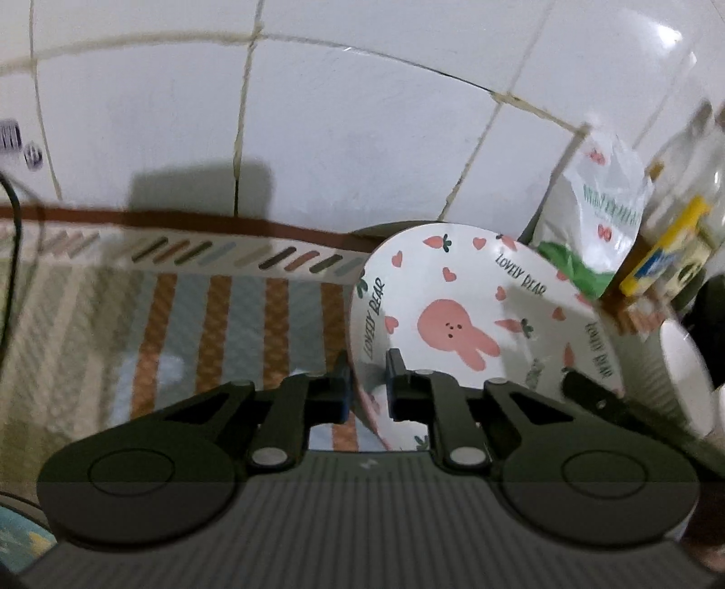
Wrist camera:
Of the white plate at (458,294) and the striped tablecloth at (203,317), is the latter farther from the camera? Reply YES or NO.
NO.
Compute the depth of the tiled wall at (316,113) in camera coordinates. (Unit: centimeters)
17.7 cm.
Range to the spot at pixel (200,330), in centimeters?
16.0 cm.
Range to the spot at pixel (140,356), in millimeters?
141 mm.
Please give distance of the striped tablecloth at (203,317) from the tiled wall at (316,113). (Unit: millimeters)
130 mm.
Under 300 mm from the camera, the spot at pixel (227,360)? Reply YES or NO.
YES.
